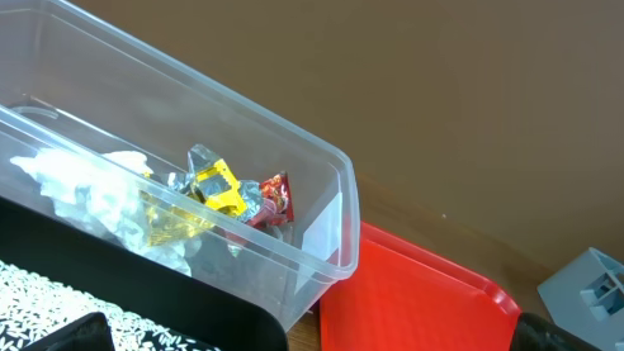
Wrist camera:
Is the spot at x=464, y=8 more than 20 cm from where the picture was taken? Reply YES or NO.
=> YES
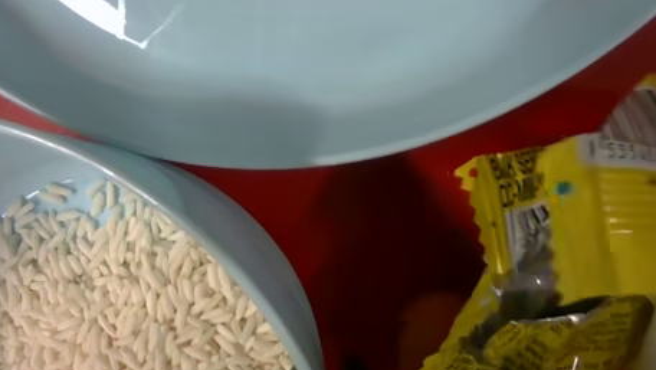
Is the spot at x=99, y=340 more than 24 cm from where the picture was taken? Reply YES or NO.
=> NO
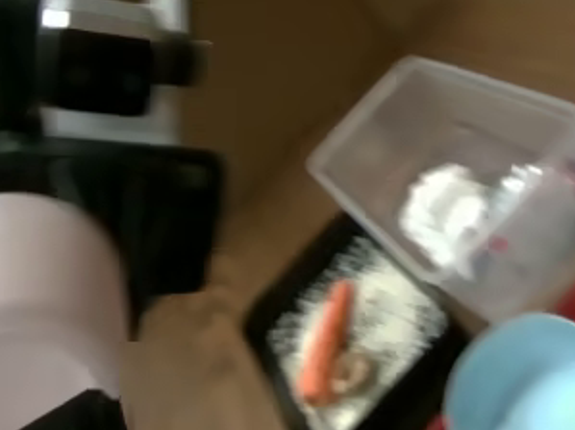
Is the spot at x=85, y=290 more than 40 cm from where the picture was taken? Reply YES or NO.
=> NO
